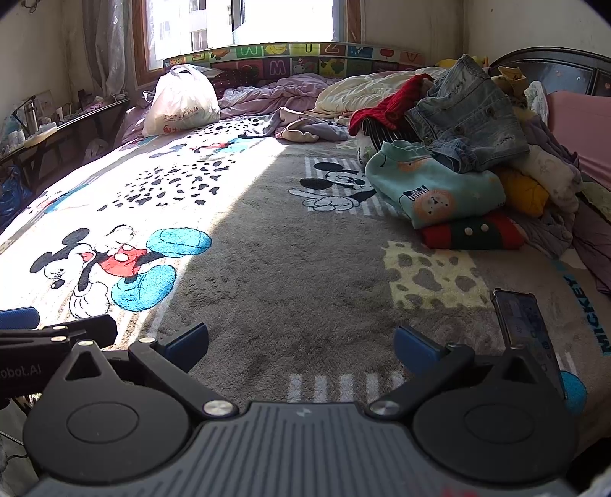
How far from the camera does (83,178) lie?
75.1cm

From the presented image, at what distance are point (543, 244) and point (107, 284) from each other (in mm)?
715

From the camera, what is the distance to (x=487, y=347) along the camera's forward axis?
9.81 inches

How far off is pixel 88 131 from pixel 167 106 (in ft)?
3.857

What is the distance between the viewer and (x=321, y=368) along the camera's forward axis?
0.833ft

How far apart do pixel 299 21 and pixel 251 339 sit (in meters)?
1.888

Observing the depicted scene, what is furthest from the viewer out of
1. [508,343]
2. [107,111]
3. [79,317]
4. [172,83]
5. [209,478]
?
[107,111]

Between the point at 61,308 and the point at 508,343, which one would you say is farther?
the point at 61,308

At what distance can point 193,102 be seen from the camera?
1046 millimetres

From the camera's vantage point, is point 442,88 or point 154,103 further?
point 154,103

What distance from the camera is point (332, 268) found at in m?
0.359

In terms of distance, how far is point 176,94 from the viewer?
1.071 meters

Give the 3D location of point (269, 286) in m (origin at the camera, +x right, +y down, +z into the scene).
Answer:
(-0.039, 0.033, 0.336)

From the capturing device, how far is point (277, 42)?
4.483 ft

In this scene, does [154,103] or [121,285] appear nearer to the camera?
[121,285]

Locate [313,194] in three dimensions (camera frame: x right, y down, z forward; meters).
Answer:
(0.021, -0.122, 0.530)

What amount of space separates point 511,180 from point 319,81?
1.253 m

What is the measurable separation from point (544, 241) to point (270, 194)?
53.2 centimetres

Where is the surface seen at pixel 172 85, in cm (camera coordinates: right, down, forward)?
(-63.2, -84.2, 108.8)

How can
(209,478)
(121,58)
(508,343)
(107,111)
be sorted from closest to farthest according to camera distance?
(209,478), (508,343), (121,58), (107,111)

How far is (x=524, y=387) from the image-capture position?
0.048m

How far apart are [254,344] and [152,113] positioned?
4.331 feet

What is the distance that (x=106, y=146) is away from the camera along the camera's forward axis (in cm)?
155.4
